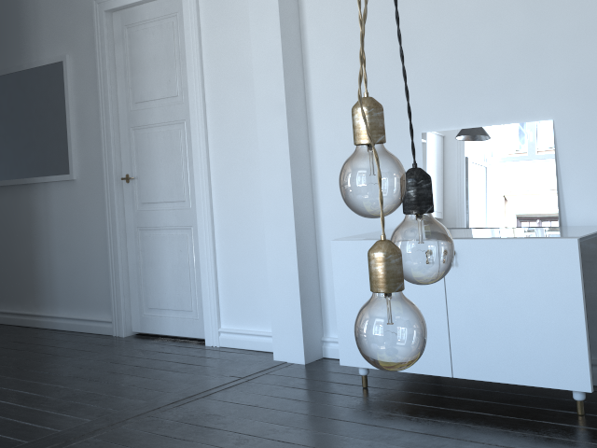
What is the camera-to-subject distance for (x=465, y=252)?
12.1 ft

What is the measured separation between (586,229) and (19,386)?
12.2 ft

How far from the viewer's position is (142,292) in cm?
588

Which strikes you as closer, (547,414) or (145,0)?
(547,414)

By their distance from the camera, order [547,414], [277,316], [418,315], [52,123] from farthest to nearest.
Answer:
[52,123], [277,316], [547,414], [418,315]

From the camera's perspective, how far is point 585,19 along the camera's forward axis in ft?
12.5

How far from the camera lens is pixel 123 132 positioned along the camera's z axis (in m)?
5.86

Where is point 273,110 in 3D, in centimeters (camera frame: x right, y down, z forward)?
(-14, -65, 471)

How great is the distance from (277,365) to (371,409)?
1.04 m

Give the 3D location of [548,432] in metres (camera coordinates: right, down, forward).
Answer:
(0.96, 0.80, 3.36)

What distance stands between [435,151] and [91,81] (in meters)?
2.85

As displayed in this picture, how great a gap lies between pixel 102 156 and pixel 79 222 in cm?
59

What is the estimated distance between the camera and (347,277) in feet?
13.4

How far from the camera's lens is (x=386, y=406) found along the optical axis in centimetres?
383

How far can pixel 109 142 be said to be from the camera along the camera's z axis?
584 cm

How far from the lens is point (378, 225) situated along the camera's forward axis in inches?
181

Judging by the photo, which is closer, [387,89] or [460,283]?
[460,283]

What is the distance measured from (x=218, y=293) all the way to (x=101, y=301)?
3.89 feet

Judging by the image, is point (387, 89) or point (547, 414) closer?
point (547, 414)

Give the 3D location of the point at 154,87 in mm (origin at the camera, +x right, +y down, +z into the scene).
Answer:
(-1007, -952, 5633)

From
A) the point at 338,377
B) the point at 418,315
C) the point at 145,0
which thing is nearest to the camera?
the point at 418,315

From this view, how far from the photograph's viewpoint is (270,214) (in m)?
4.79

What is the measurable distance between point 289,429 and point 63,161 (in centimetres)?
342
